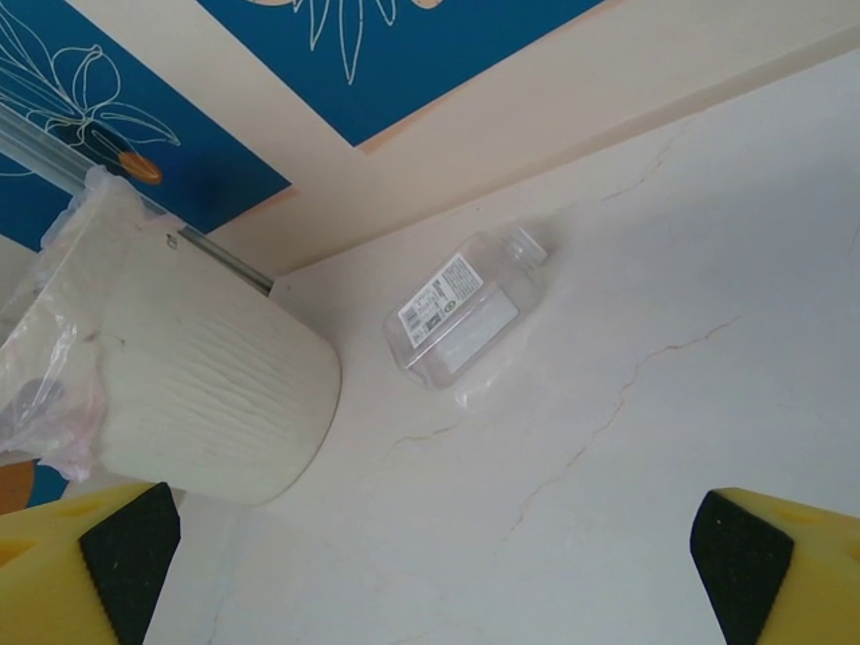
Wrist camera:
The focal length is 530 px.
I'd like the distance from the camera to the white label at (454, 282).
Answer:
47.8 centimetres.
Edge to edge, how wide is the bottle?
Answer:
8.6 centimetres.
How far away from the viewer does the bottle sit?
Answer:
44.7 centimetres.
